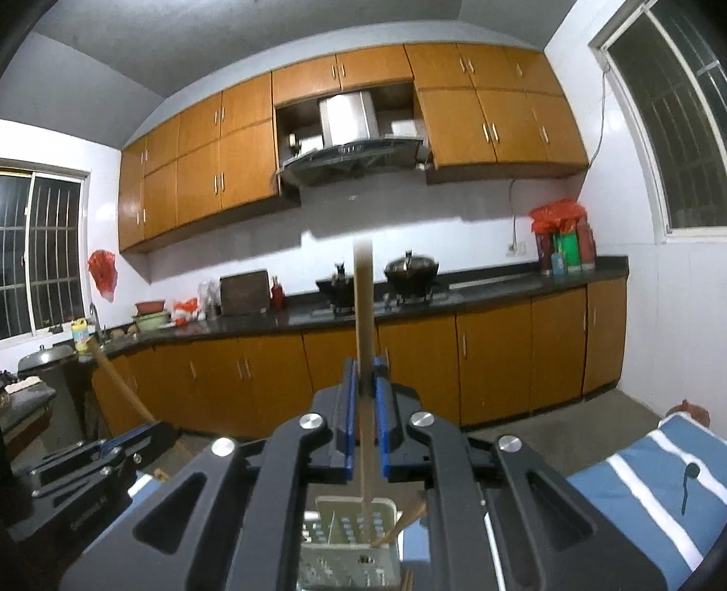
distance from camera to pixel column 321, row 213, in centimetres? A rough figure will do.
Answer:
190 cm
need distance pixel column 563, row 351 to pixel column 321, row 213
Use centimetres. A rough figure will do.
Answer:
176 cm
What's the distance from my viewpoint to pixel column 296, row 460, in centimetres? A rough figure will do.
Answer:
6 cm
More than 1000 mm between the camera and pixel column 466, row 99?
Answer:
yes
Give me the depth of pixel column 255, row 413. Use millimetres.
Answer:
1488 mm
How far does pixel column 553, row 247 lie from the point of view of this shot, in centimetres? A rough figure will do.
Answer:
160 cm
